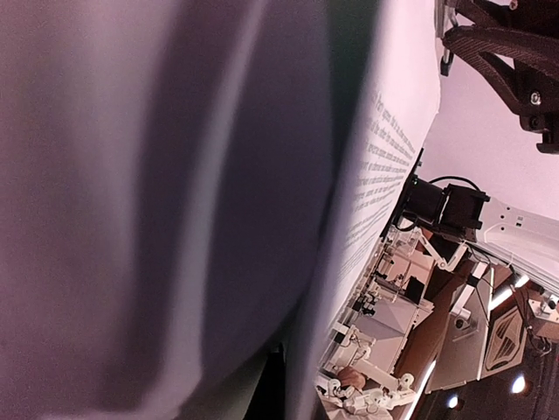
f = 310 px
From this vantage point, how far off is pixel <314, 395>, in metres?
0.068m
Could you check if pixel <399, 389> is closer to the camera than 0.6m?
No
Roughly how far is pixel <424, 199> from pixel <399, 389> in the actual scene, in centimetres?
77.6cm
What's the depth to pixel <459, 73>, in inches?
19.2in
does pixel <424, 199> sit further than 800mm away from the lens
No
